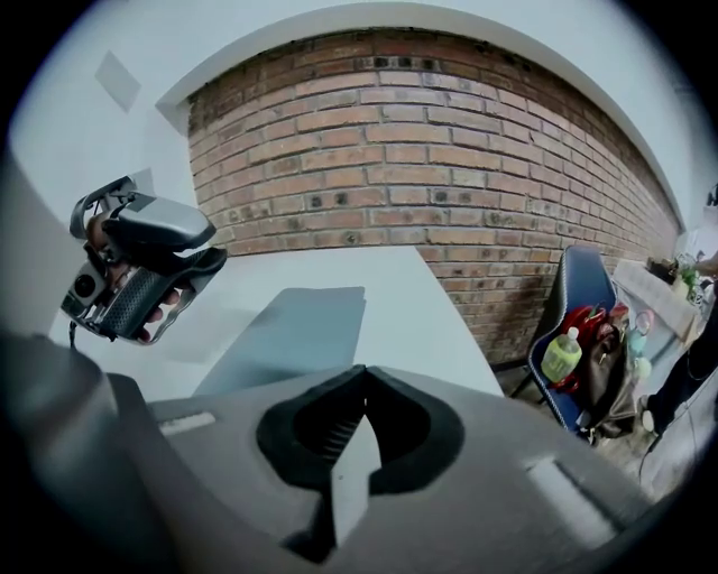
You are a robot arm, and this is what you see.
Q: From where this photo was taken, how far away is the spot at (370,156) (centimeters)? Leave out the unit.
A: 40.7
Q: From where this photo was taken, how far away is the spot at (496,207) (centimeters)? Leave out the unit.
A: 43.5
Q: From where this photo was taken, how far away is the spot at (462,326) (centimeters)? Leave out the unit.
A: 19.8
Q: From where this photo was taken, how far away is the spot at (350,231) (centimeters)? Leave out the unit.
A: 51.3
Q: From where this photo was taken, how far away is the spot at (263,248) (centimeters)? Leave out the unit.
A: 55.5
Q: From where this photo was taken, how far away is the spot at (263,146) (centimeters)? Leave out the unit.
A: 39.6
